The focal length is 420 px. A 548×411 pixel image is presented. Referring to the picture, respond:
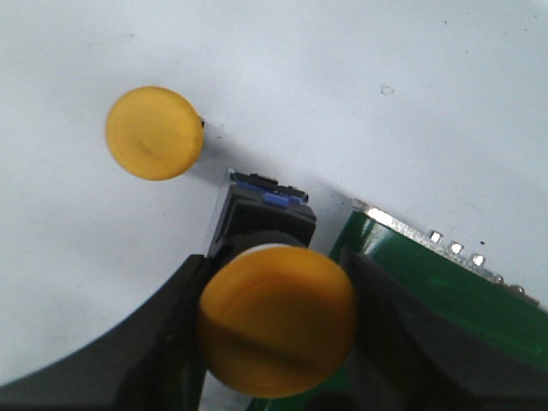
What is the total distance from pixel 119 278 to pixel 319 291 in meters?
0.184

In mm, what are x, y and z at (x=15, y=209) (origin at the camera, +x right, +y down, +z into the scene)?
(-142, 12, 232)

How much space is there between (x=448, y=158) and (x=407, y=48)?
0.247ft

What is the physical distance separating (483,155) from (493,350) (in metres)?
0.234

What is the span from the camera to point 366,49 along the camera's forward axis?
9.98 inches

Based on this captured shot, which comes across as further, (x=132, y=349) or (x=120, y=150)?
(x=120, y=150)

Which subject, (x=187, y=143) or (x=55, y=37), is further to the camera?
(x=55, y=37)

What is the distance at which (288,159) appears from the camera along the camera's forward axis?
25.5 cm

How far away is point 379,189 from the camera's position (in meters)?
0.268

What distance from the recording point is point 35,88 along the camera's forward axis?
22.5cm

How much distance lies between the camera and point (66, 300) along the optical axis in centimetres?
24.4

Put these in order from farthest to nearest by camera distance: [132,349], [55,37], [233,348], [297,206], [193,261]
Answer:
[55,37]
[297,206]
[193,261]
[233,348]
[132,349]

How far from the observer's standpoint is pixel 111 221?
0.794 ft

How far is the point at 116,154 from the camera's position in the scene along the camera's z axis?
0.548 ft

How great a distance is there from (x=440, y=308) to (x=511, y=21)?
0.187m

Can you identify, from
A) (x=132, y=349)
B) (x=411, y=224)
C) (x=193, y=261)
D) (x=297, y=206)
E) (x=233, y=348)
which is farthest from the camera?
(x=411, y=224)

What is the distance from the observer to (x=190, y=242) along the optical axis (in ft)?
0.827

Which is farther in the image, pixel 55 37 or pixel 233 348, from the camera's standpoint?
pixel 55 37

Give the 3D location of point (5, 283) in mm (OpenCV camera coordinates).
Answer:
(-151, 54, 237)

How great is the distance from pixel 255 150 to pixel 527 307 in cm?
16.8

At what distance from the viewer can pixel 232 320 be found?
0.095m

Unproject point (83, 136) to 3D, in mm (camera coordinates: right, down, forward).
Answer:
(-105, -27, 233)

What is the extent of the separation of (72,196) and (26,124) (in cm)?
4.4
